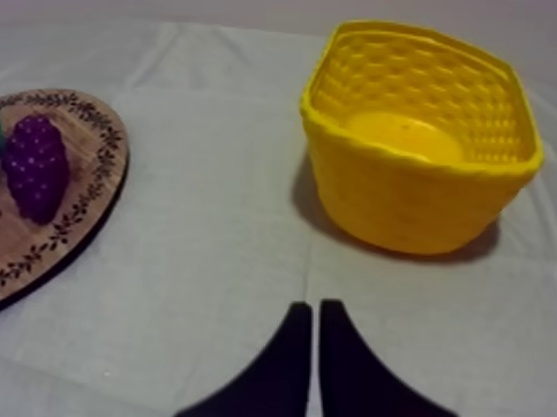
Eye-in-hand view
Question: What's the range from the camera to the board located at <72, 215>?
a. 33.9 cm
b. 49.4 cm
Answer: a. 33.9 cm

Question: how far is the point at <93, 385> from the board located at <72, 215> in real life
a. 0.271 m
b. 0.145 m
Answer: b. 0.145 m

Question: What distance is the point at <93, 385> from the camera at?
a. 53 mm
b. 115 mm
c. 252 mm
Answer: c. 252 mm

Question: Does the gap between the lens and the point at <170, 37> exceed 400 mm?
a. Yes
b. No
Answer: a. Yes

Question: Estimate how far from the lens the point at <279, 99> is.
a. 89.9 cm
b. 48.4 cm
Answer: b. 48.4 cm

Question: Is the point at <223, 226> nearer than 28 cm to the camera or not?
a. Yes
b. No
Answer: b. No

